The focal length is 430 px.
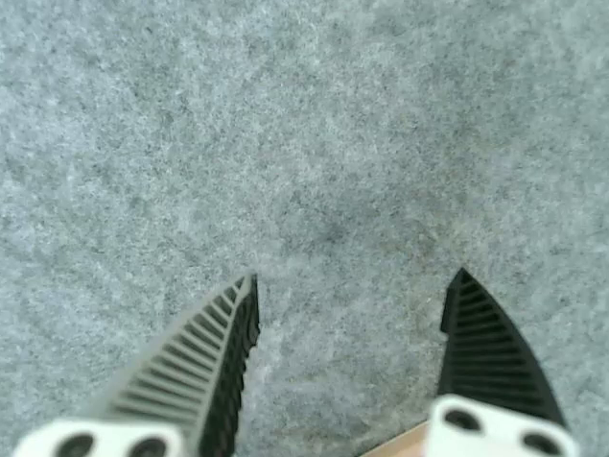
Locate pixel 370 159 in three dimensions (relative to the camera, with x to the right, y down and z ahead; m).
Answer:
(0.027, -0.028, 0.176)

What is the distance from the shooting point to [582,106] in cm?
18.6

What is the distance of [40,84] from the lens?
14.7 centimetres

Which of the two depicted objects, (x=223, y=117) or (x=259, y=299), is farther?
(x=259, y=299)

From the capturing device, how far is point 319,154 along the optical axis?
171 mm

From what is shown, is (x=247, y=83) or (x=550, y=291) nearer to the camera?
(x=247, y=83)

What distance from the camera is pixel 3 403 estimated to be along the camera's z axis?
178 mm

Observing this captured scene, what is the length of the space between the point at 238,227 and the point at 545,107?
138 mm

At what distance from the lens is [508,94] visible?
0.587 feet

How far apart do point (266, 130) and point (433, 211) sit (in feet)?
0.264

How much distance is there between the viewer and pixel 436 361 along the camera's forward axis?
8.36 inches

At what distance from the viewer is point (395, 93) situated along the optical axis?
0.170 metres

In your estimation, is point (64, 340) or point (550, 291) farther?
point (550, 291)

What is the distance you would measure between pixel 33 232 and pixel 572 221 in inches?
9.03

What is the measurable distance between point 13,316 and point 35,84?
8.9 cm

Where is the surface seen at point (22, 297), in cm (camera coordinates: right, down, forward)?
(-10.8, 2.6, 16.7)

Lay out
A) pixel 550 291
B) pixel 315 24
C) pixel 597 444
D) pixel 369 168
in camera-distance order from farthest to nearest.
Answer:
pixel 597 444 → pixel 550 291 → pixel 369 168 → pixel 315 24

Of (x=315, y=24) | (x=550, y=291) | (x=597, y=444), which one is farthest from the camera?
(x=597, y=444)

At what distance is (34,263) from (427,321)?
168mm

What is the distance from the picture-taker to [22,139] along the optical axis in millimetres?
151

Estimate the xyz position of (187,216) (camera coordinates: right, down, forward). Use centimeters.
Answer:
(-4.6, -0.5, 16.9)

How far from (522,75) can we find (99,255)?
0.600 feet

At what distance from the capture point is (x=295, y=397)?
0.667 feet
